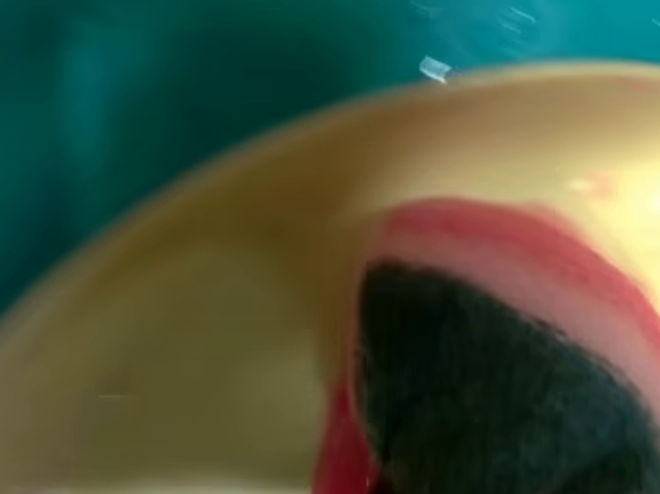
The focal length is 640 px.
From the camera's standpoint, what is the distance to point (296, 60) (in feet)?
0.300

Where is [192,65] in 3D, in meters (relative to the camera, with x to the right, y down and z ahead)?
(-0.018, -0.024, 0.091)

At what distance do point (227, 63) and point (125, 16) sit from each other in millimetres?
14

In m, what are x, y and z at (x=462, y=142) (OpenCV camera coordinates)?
(0.019, -0.015, 0.092)

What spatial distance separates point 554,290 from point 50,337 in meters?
0.074

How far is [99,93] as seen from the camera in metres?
0.091

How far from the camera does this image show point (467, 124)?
91 millimetres

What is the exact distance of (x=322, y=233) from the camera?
0.314ft

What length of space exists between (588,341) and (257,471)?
0.055 metres

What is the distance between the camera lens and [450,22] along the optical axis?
0.295 feet

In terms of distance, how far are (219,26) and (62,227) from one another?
0.035 m

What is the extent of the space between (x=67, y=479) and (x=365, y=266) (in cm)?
5.5

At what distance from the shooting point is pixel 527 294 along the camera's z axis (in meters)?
0.094

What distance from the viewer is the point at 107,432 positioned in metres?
0.100

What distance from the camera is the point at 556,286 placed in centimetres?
9.5

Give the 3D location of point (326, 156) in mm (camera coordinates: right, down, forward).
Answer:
(0, -13, 93)

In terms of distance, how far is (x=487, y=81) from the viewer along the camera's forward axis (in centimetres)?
9.1

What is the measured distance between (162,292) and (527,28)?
65mm
